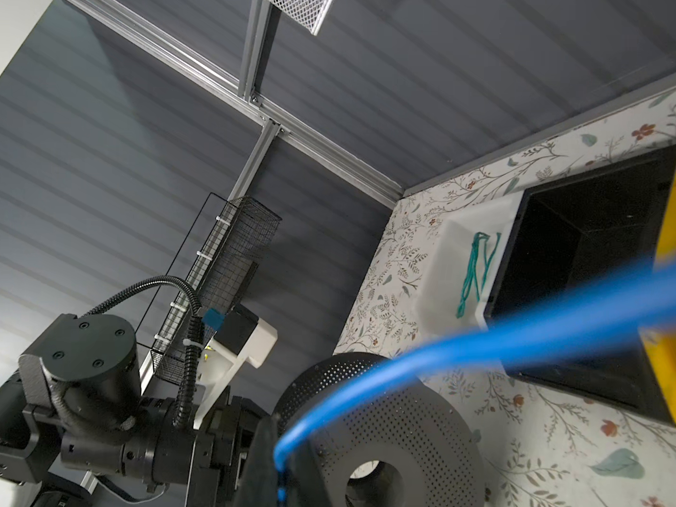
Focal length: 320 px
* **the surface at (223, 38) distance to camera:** 64.1 cm.
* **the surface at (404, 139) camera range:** 72.2 cm.
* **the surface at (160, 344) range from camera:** 66.4 cm.
